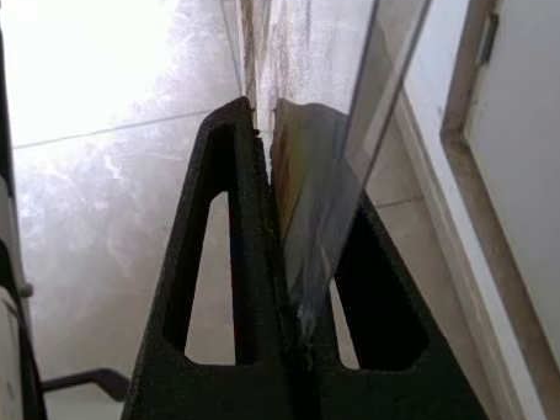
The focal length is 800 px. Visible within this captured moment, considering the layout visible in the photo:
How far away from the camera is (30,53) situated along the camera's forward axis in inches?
68.80

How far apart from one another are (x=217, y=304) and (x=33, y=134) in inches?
22.25

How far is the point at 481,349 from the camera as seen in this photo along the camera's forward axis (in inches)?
53.96

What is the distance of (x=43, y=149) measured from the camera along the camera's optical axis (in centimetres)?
162.2

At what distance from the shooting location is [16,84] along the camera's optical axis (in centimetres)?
170.0

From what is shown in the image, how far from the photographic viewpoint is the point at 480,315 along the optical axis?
4.437ft

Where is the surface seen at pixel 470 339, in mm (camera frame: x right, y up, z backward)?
(313, -212, -1392)

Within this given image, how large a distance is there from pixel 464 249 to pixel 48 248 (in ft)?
2.497

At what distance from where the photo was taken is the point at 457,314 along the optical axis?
140.9cm

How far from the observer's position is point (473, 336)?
1.393 m

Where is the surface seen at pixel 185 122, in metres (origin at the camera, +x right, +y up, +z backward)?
(-0.199, 0.183, -1.636)

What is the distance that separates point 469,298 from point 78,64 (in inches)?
37.71

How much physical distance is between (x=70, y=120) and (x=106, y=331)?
484 mm

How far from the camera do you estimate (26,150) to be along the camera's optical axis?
5.309ft

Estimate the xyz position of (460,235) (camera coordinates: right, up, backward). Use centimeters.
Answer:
(29.7, -3.9, -138.1)

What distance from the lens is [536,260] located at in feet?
3.810
